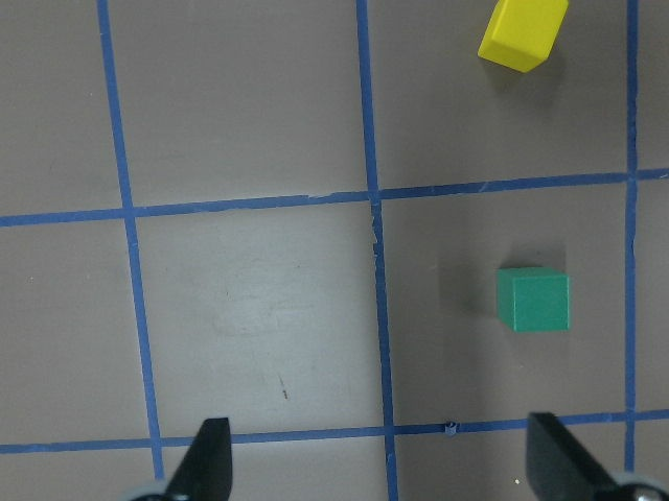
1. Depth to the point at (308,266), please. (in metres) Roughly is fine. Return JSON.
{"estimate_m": 0.47}
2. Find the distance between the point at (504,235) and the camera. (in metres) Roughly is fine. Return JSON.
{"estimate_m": 0.46}
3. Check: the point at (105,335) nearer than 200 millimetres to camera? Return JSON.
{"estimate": false}
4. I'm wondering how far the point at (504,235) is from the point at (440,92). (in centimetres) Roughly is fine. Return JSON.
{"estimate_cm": 15}
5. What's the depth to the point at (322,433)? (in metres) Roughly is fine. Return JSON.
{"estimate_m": 0.49}
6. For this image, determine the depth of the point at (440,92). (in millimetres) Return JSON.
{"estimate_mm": 448}
